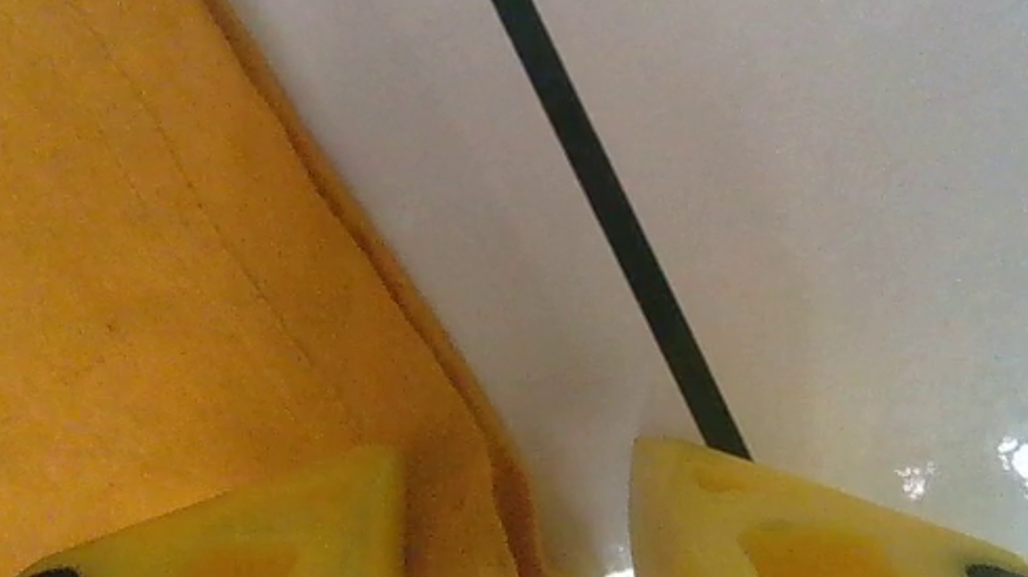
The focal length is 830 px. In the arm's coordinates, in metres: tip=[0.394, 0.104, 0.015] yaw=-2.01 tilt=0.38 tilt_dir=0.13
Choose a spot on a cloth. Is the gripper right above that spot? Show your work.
Cloth: pixel (118, 305)
Spot straight below the gripper: (521, 473)
Gap right in the picture ≈ -0.049 m
Gap up in the picture ≈ 0.019 m
Picture right, in the arm's axes = (cos(yaw), sin(yaw)) = (cos(-2.01), sin(-2.01)) = (-0.425, -0.905)
Picture up, in the arm's axes = (-sin(yaw), cos(yaw)) = (0.905, -0.425)
Move = gap right * picture right + gap up * picture up = -0.049 * (-0.425, -0.905) + 0.019 * (0.905, -0.425) = (0.038, 0.036) m
Goal = tip + move = (0.394, 0.104) + (0.038, 0.036) = (0.432, 0.140) m
Distance to move = sqrt(0.038^2 + 0.036^2) = 0.052 m
Lined up (within 0.02 m)? 0.052 >= 0.02, so no
